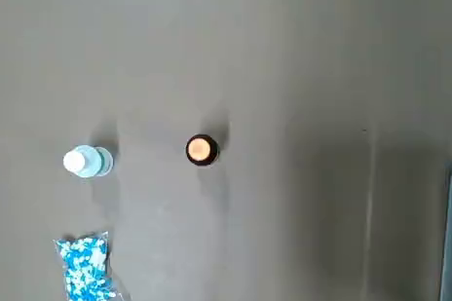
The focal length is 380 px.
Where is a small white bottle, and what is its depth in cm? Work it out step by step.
Pixel: (86, 161)
Opposite edges: (88, 145), (88, 177)
Size in the image = 177 - 145 = 32 px
Real size ≈ 4.6 cm
Depth = focal length × real size / size in the image = 380 × 4.6 / 32 = 54.6 cm
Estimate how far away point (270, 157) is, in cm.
59.7
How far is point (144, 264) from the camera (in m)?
0.619
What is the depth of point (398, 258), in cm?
61.0
